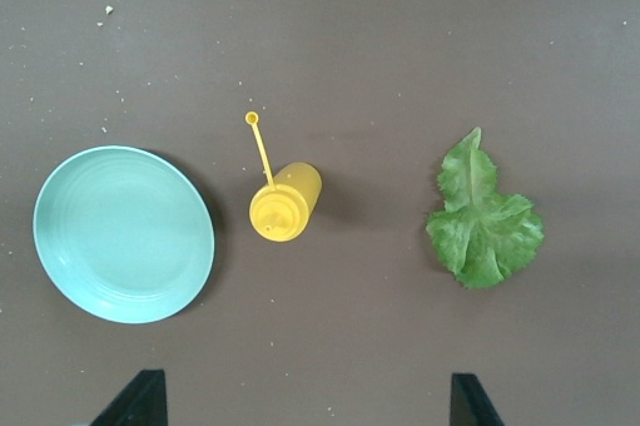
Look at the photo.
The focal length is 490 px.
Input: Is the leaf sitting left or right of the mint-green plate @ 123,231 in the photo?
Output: Right.
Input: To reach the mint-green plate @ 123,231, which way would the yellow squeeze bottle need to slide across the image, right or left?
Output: Left.
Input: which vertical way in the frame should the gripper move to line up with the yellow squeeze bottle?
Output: Up.
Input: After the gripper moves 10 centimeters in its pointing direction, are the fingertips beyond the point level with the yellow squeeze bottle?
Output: Nope.
